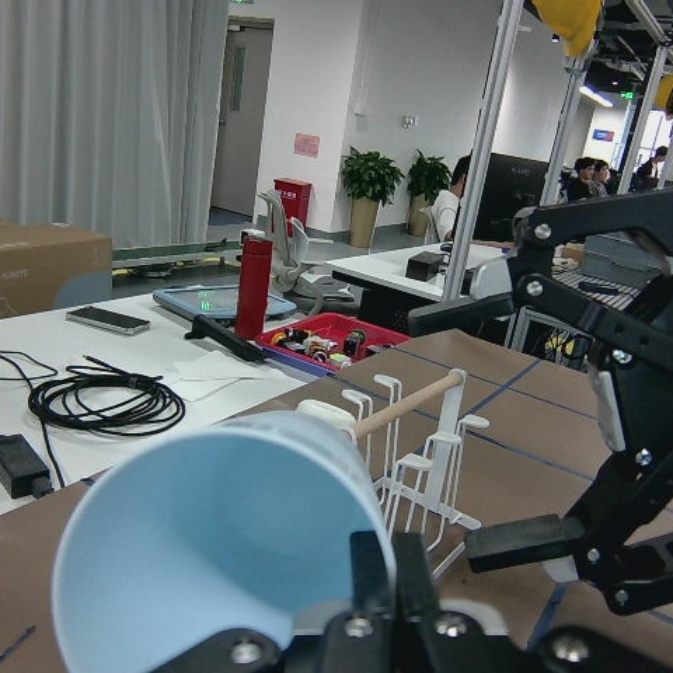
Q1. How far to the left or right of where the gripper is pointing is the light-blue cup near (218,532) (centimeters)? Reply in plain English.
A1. That's 5.3 centimetres to the left.

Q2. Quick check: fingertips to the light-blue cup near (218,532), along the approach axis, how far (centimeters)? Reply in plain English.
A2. Roughly 4.4 centimetres.

